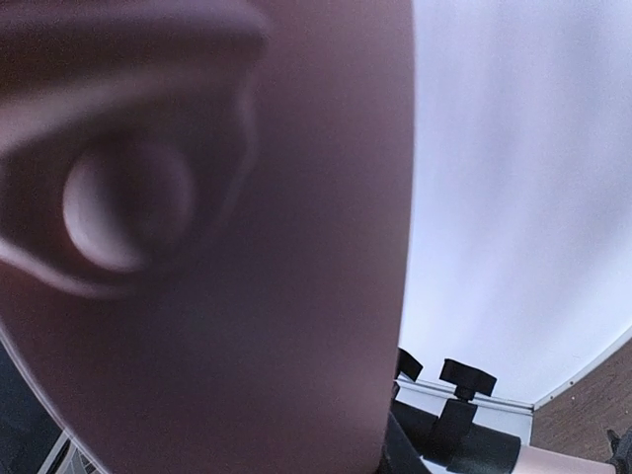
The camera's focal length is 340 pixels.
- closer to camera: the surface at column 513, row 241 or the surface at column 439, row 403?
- The surface at column 513, row 241, by the look of it.
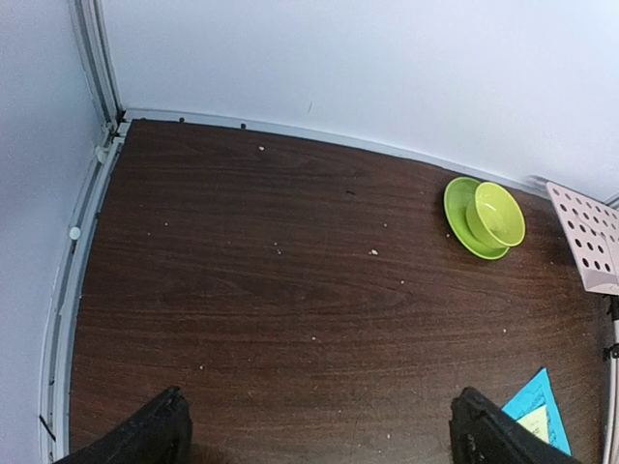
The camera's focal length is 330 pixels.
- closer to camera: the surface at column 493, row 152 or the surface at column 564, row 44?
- The surface at column 564, row 44, by the look of it.
